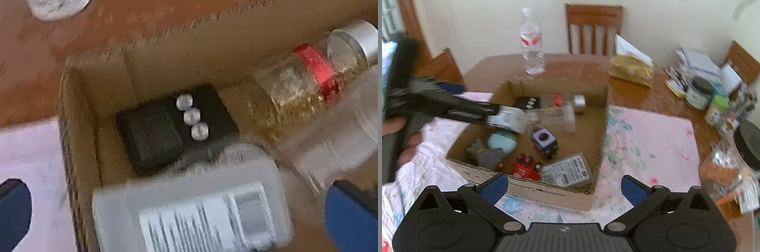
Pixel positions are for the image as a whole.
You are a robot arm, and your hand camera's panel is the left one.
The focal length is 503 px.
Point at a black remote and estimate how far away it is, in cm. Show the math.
Location: (175, 126)
Endpoints: (124, 147), (229, 113)
Apparent span = √((229 - 124)² + (147 - 113)²) = 110 px
Physical span ≈ 6.8 cm
Depth = focal length × physical span / apparent span = 503 × 6.8 / 110 = 31.1 cm
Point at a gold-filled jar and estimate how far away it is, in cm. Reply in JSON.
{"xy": [313, 73], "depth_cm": 27.9}
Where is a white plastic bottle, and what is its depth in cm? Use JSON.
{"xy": [190, 231], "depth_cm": 20.0}
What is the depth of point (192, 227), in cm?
20.0
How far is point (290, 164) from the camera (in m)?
0.230
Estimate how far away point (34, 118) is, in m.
0.360
